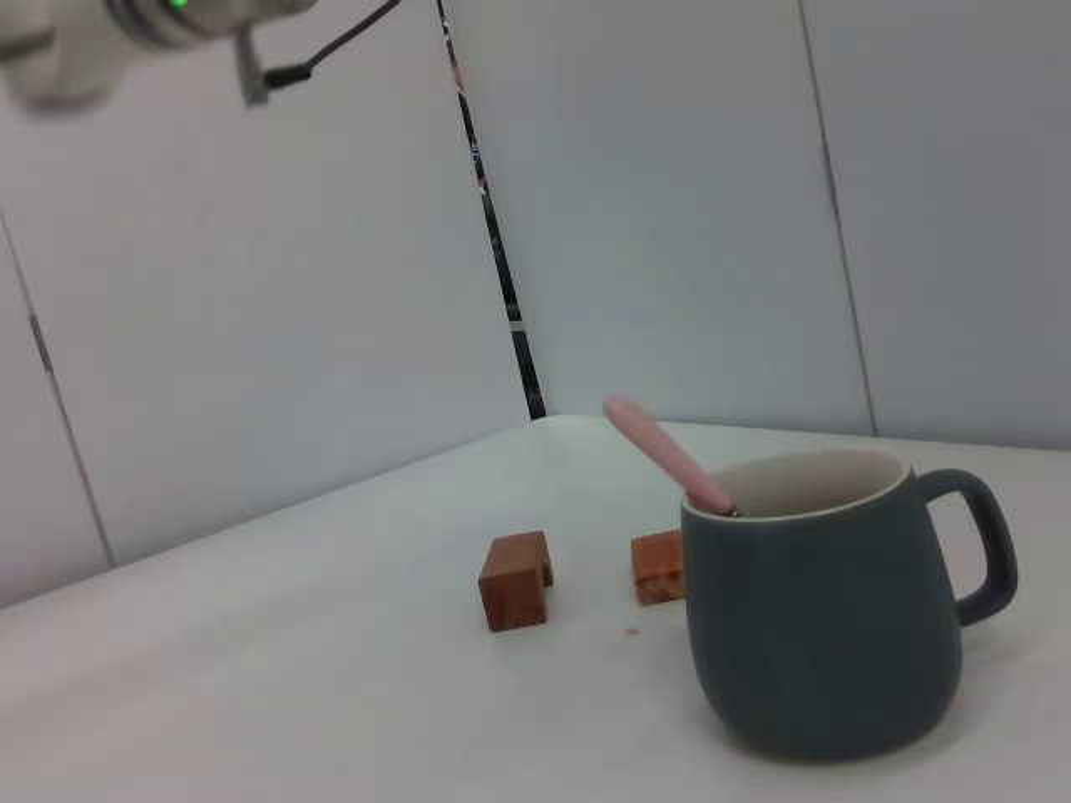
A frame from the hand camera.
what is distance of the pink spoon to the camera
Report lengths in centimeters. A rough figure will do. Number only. 38
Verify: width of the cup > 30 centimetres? No
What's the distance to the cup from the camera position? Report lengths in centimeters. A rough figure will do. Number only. 33
